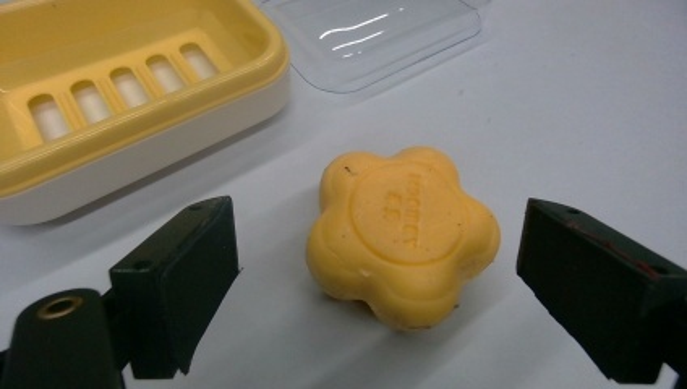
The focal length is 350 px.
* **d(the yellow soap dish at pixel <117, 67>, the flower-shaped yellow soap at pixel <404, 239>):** 16.2 cm
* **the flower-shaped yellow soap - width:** 5.8 cm
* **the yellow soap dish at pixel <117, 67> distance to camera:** 17.0 cm
